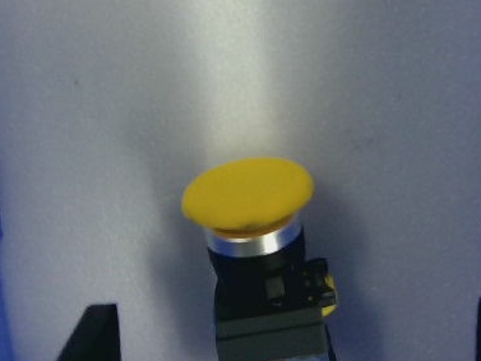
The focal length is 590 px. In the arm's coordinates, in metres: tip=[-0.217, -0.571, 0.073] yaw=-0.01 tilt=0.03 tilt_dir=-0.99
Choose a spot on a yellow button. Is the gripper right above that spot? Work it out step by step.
Yellow button: pixel (246, 194)
Spot straight below the gripper: (291, 296)
Error right in the picture ~ -0.012 m
Error up in the picture ~ 0.029 m
Picture right, in the arm's axes = (cos(yaw), sin(yaw)) = (cos(-0.01), sin(-0.01)) = (1.000, -0.010)
Picture up, in the arm's axes = (-sin(yaw), cos(yaw)) = (0.010, 1.000)
Move = error right * picture right + error up * picture up = -0.012 * (1.000, -0.010) + 0.029 * (0.010, 1.000) = (-0.012, 0.029) m
New position = tip + move = (-0.217, -0.571) + (-0.012, 0.029) = (-0.229, -0.542) m
Distance to move = sqrt((-0.012)**2 + 0.029**2) = 0.031 m
Lined up (within 0.02 m)? 0.031 >= 0.02, so no
